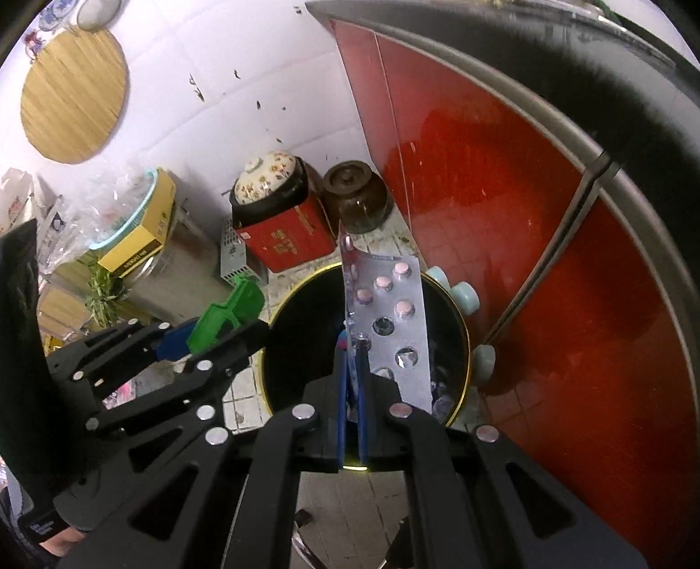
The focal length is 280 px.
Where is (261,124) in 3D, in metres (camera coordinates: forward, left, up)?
(0.748, 0.280, 0.511)

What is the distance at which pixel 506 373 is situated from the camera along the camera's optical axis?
0.354 m

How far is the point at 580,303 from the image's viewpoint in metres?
0.150

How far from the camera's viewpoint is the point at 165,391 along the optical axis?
3.53 inches

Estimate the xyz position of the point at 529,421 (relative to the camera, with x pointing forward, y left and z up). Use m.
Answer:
(0.296, -0.254, -0.192)

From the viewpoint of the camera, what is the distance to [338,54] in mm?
597

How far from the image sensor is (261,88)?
641mm

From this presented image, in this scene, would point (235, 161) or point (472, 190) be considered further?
point (235, 161)

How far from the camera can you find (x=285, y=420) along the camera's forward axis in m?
0.073

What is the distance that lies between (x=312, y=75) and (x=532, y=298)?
0.808 metres

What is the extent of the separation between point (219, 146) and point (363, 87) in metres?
0.510

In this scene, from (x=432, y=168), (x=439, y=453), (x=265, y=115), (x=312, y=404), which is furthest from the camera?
(x=265, y=115)

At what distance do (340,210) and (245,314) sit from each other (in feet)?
2.462

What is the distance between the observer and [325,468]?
0.211 ft

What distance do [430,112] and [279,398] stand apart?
1.309 feet

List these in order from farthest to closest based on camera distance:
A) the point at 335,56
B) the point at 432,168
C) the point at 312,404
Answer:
the point at 335,56, the point at 432,168, the point at 312,404

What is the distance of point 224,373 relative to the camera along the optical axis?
0.115m

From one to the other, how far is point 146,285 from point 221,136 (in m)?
0.525

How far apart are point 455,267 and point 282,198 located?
0.502 m

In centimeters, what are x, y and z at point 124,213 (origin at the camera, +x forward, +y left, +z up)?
(59.7, 66.0, 21.4)

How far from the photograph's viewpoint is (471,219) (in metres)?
0.314

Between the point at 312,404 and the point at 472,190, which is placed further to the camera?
the point at 472,190

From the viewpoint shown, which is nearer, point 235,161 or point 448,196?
point 448,196
